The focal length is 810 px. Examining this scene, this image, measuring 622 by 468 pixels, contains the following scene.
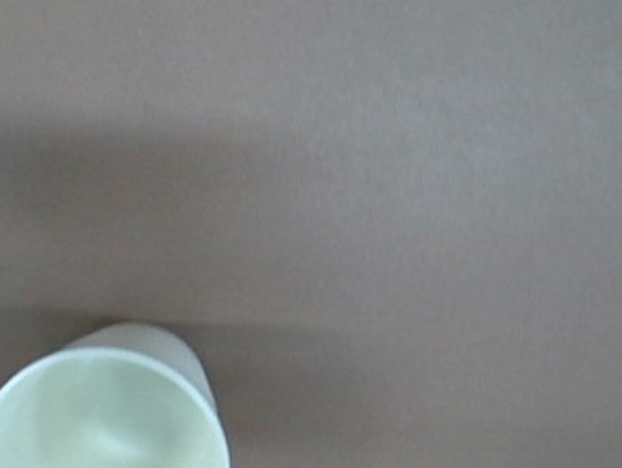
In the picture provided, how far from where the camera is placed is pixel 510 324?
1.023ft

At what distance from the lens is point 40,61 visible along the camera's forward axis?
0.289 metres

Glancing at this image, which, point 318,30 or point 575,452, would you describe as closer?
point 318,30

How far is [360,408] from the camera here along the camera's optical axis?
311 mm

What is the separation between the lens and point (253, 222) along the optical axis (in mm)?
301

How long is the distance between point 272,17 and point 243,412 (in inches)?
5.76

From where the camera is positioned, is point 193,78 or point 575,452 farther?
point 575,452

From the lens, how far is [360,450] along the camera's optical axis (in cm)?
31.3

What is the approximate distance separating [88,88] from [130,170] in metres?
0.033

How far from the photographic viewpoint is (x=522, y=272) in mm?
310

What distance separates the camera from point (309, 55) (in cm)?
29.6

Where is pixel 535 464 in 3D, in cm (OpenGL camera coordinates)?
(8.7, -9.1, -31.8)

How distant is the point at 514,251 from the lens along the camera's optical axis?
1.013 ft

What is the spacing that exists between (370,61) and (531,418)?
0.487 ft

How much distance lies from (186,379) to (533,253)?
14.5 cm

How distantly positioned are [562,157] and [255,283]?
0.120 metres

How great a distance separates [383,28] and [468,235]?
8.1 cm

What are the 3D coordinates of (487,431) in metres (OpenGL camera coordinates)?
(0.068, -0.077, -0.316)

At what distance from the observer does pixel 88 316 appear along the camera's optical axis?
0.300 m

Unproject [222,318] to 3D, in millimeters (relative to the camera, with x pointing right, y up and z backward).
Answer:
(-34, -32, -304)
